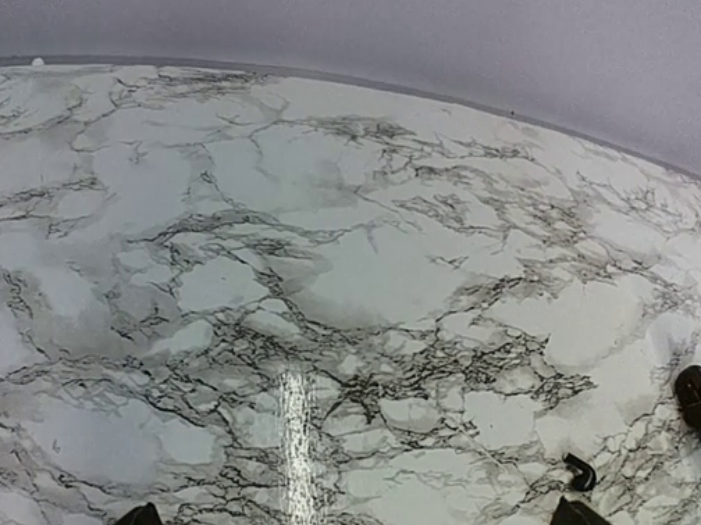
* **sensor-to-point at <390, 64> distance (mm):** 477
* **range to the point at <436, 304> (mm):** 330
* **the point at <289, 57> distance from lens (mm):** 457
